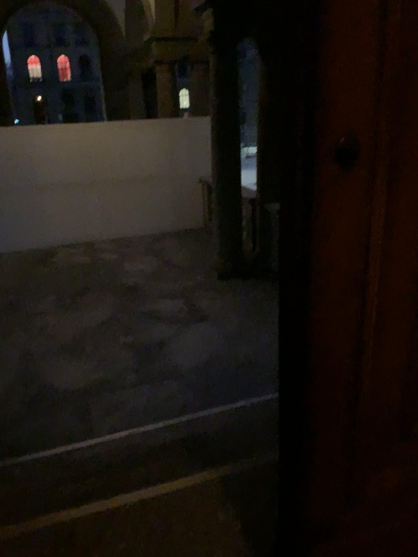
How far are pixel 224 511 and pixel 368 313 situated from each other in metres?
1.13

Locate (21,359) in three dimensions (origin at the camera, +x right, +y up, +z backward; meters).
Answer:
(-1.88, -0.87, -4.68)

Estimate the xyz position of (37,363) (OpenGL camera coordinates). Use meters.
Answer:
(-1.69, -0.90, -4.58)

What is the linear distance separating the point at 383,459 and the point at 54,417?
9.76 feet

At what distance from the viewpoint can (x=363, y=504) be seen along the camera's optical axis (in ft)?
4.69

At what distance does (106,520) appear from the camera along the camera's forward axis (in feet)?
5.97

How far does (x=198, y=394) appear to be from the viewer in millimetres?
3932

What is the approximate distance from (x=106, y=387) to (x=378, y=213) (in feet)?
11.4

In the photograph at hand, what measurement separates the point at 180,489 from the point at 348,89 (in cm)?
170

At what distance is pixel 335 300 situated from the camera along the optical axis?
1148mm

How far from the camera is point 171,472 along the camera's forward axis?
2176 mm

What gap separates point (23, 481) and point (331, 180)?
2.31 meters

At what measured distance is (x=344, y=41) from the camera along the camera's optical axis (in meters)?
0.94

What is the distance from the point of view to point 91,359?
4.63m

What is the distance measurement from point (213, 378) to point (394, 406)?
2.90 m

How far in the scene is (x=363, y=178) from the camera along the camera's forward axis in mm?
1063

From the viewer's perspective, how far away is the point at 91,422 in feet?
11.9

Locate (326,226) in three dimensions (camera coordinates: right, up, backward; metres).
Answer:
(0.27, 0.11, -1.07)
